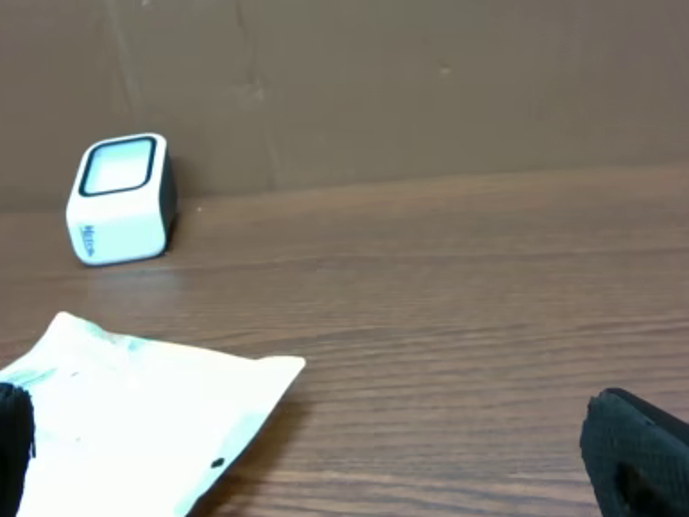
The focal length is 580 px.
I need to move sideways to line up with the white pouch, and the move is 3.7 inches to the left.
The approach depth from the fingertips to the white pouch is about 7.1 inches.
